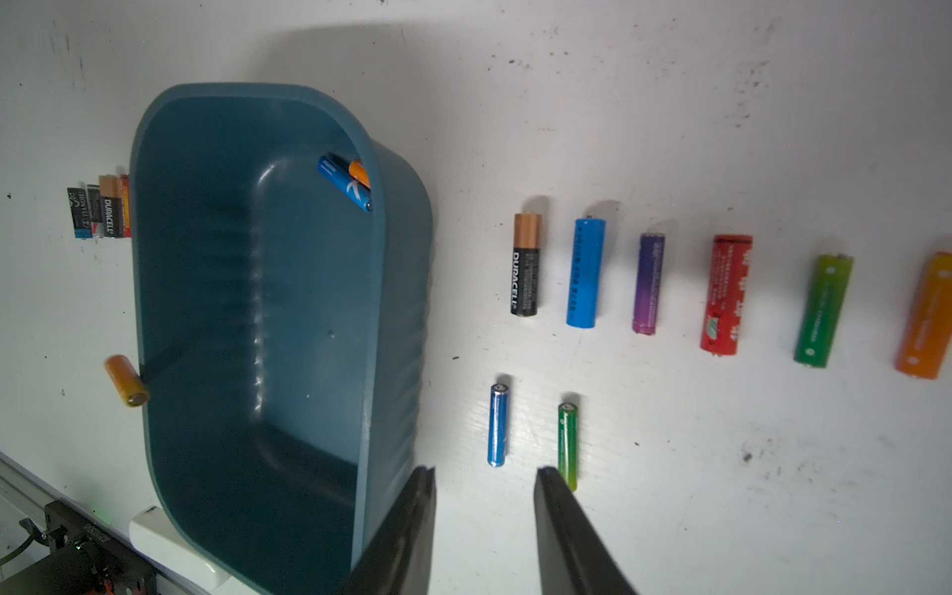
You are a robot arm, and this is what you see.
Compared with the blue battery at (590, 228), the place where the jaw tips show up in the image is lower.
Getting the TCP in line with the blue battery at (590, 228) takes 5.1 centimetres right and 4.6 centimetres up.
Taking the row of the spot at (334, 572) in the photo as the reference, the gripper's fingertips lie above it.
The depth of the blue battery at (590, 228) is 15.2 centimetres.
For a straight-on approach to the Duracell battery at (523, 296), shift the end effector 2.3 centimetres right and 1.4 centimetres up.
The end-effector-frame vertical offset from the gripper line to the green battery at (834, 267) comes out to 4.0 centimetres up.
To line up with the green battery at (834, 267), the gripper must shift right.
